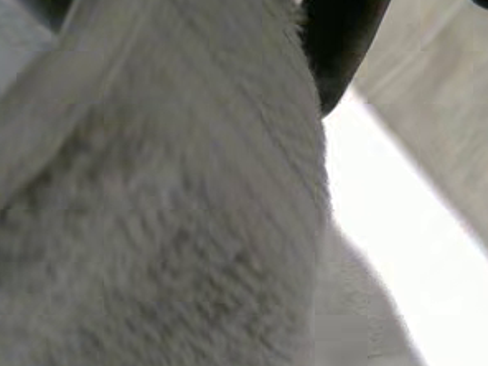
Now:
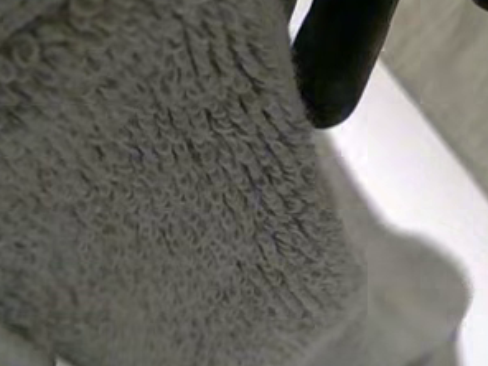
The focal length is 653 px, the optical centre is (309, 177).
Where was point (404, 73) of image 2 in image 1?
[382, 104]
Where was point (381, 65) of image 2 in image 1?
[355, 94]
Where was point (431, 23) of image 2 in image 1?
[408, 51]
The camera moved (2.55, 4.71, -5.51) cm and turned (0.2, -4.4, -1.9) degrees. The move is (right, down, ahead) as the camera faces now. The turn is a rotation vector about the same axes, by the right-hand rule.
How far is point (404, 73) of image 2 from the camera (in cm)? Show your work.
Same point in image 1: (382, 104)
Lens distortion: small
Without the rotation = (382, 104) rotated by (-0.2, 4.4, 1.9) degrees = (436, 109)
Disparity in y = 109 - 73 = 36 px
Pixels from centre = 109 - 177 = -68 px
Depth = (focal length · move down - pixels from centre · move ahead) / disparity = (653 · 4.71 - (-68) · (-5.51)) / 36 = (3075.63 - 374.68) / 36 = 2700.95 / 36 = 75.0 cm
